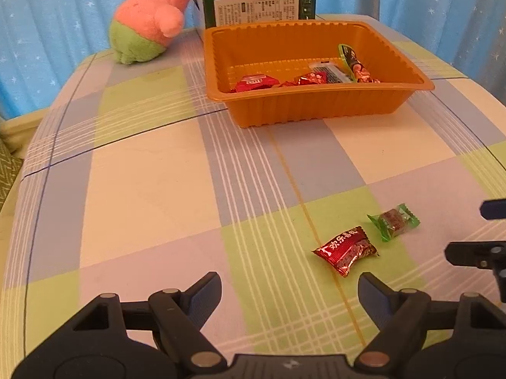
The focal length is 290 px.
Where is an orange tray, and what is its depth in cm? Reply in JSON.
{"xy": [298, 108], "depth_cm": 31.4}
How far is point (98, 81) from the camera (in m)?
0.417
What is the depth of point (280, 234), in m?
0.246
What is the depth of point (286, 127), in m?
0.331
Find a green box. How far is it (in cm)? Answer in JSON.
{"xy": [259, 5], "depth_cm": 40.3}
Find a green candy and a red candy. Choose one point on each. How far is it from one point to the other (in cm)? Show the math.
Green candy: at (394, 221), depth ≈ 24.1 cm
Red candy: at (345, 251), depth ≈ 22.2 cm
Offset in the image plane ≈ 5.2 cm
Depth offset = 24.1 - 22.2 = 1.9 cm
Total distance = √(offset in the image plane² + depth offset²) = √(5.2² + 1.9²) = 5.5 cm
